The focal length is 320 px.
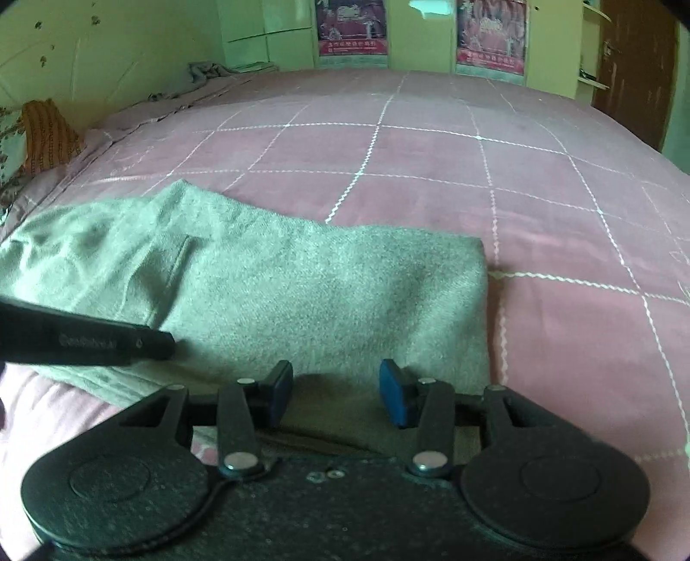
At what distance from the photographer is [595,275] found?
0.671 feet

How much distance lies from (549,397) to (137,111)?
119.2 centimetres

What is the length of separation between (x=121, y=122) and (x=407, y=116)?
0.834m

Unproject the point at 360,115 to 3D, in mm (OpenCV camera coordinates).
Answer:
(40, -297, 475)

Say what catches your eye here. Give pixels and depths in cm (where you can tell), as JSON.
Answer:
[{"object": "pink bedspread", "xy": [517, 172], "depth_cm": 32.9}, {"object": "orange cushion", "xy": [47, 129]}]

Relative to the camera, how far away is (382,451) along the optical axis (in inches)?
4.70

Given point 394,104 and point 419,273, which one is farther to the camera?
point 394,104

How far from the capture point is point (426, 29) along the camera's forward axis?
118.3 cm

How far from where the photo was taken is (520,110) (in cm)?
54.7

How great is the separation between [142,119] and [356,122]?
0.682 meters

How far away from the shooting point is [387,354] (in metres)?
0.165

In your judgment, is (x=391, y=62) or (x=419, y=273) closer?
(x=419, y=273)

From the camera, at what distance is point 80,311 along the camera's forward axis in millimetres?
213

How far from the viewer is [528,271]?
0.215 m

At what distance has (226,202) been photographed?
285 mm

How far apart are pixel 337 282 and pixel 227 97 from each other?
0.915 metres

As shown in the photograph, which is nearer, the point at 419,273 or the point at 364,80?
the point at 419,273

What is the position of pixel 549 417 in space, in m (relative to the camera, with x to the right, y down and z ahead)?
(0.056, 0.032, 0.065)
